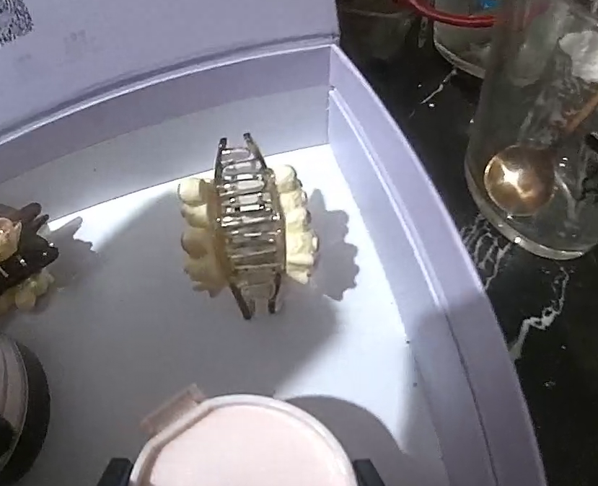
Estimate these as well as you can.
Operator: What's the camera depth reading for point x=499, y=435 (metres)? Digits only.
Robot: 0.097
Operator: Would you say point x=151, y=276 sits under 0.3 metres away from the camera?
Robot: Yep.
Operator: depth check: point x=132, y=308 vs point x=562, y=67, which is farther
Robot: point x=132, y=308
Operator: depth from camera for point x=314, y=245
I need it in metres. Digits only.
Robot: 0.136
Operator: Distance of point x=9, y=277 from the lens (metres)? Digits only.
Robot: 0.149
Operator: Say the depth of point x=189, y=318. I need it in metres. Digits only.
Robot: 0.161
